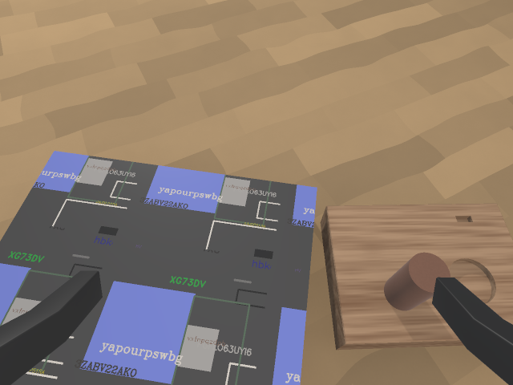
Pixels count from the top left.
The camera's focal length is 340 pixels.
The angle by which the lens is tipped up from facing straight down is 31°.
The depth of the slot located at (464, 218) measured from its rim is 4mm.
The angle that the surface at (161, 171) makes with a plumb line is 90°.
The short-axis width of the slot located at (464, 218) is 4mm.
